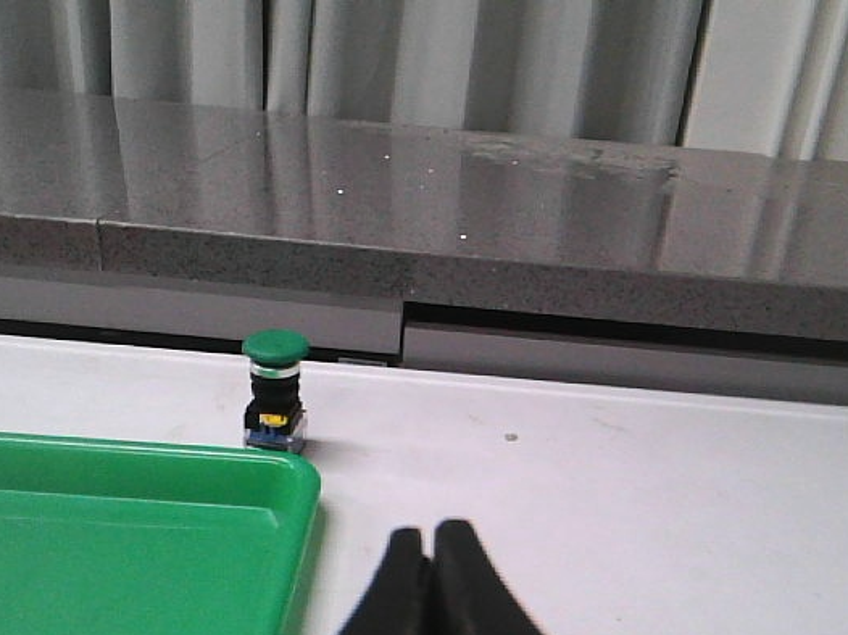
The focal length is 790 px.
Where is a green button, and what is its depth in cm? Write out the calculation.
Location: (271, 347)
Opposite edges: (242, 348), (308, 348)
Size in the image = 308 - 242 = 66 px
Real size ≈ 3.8 cm
Distance = focal length * real size / size in the image = 790 * 3.8 / 66 = 45.5 cm
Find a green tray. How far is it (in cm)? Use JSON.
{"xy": [105, 584], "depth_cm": 38.7}
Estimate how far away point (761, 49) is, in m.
1.11
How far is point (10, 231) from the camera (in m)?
0.59
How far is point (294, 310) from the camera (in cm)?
61.4
